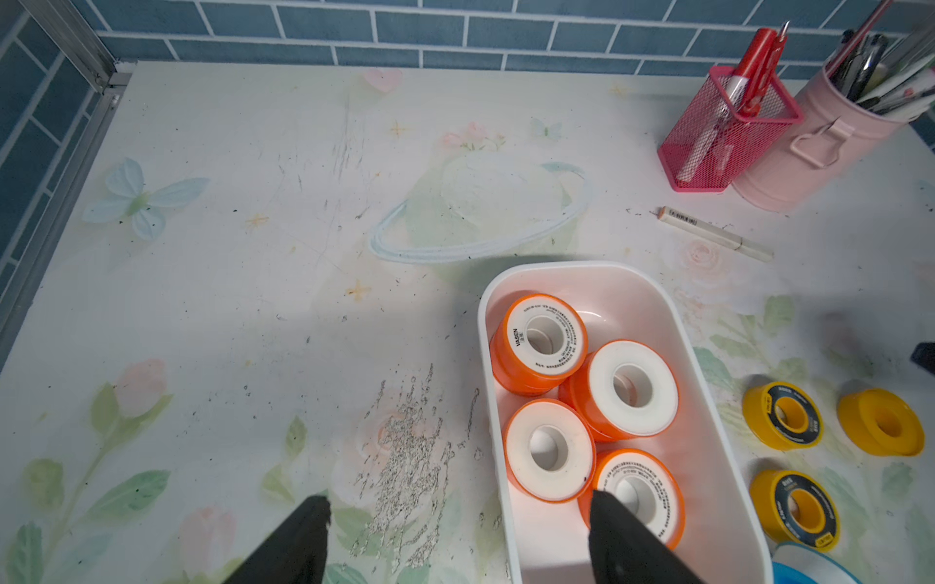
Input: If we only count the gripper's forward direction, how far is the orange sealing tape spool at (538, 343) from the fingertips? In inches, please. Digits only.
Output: 7.0
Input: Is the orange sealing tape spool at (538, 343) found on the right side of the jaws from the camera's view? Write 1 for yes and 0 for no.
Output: 1
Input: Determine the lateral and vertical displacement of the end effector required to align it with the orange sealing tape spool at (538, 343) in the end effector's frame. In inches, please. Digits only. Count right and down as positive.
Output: (2.8, 2.5)
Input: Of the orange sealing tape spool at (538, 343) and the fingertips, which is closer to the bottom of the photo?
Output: the fingertips
